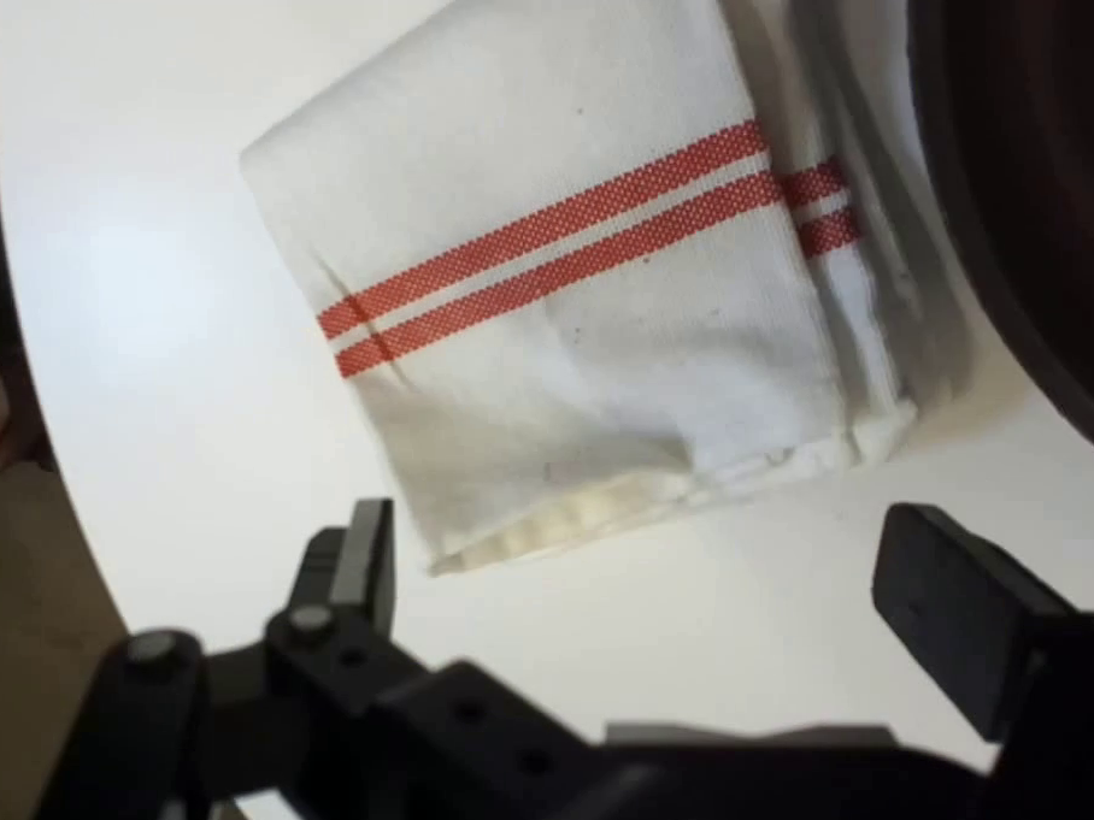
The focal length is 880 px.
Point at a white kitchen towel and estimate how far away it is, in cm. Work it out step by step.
Location: (542, 224)
Edge pixels: (321, 325), (844, 181)
Span in the image = √((844 - 321)² + (325 - 181)²) = 542 px
Actual span ≈ 16.0 cm
Distance = focal length · actual span / span in the image = 880 · 16.0 / 542 = 26.0 cm
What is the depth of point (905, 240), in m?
0.256
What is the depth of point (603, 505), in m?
0.283
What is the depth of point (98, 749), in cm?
9.3
